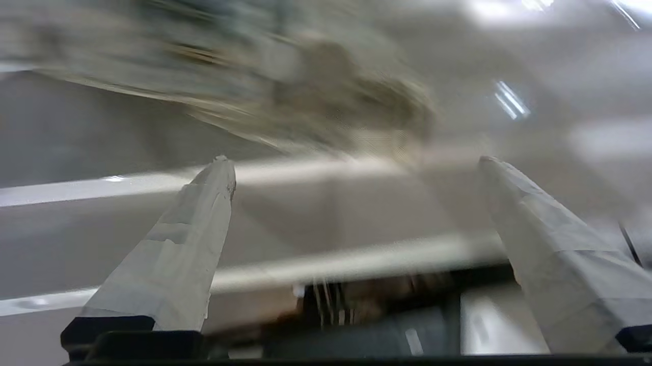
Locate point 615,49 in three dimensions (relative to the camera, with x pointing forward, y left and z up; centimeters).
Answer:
(28.9, -25.0, 12.0)

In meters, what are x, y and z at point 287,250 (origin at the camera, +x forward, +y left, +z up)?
(0.180, 0.022, -0.035)

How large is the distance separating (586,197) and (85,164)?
298 mm

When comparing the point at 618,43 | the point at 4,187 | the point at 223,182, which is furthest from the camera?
the point at 618,43

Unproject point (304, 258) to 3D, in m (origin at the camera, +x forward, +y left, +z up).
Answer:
(0.179, 0.013, -0.038)

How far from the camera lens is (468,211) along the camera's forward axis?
19.6cm

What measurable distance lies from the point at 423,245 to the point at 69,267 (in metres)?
0.185

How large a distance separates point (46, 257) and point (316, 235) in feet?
0.457

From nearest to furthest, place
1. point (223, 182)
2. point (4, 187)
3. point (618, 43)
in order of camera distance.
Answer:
point (223, 182), point (4, 187), point (618, 43)

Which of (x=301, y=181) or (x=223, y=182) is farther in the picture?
(x=301, y=181)

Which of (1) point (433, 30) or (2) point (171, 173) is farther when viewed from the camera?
(1) point (433, 30)

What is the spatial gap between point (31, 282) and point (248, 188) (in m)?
0.115

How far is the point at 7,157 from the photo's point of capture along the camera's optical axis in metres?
0.192

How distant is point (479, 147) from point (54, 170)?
10.27 inches

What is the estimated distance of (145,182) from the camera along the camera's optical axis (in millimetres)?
188

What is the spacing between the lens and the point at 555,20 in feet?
1.022

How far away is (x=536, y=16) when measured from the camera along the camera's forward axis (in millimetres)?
313

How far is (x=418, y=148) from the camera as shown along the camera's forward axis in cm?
21.7

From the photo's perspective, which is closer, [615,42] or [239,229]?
[239,229]

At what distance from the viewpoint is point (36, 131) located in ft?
0.671

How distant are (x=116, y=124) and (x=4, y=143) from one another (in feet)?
0.209

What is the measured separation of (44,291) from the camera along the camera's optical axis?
160 mm

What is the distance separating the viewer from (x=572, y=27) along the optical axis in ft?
0.996
